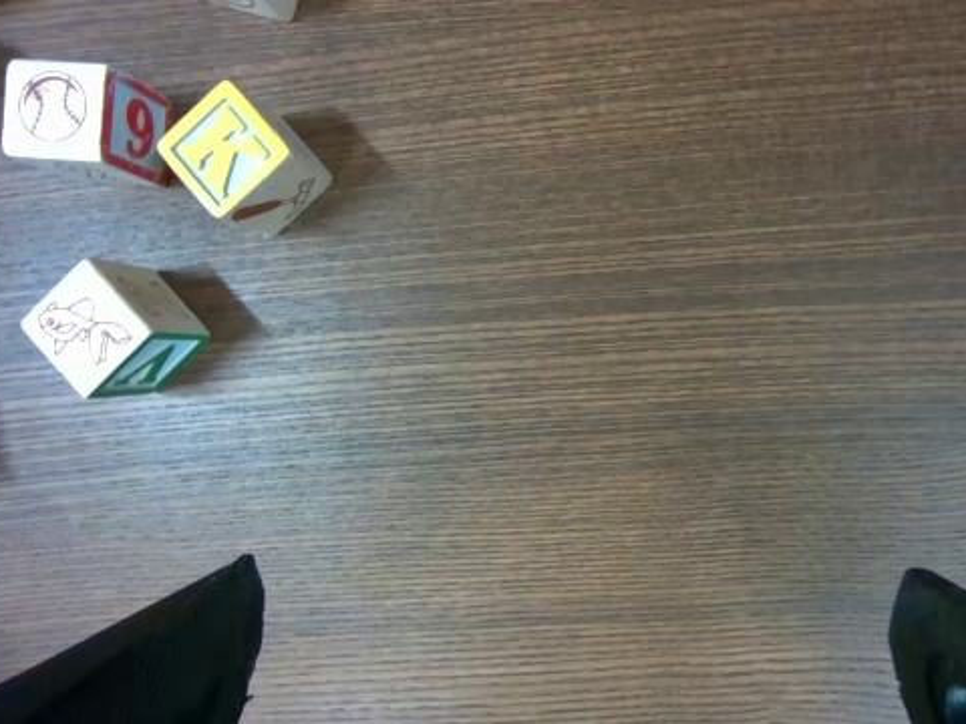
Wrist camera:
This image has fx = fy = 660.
Is the cream cube at column 85, row 117 to the gripper's left or to its right? Tell me briefly. -> Left!
To point my fingers straight at the cream cube at column 85, row 117, up or down in my image? Answer in a sentence. -> Nudge it up.
What forward distance along the gripper's pointing direction separates the fingertips from the cream cube at column 85, row 117? Tell me briefly. -> 13.0 centimeters ahead.
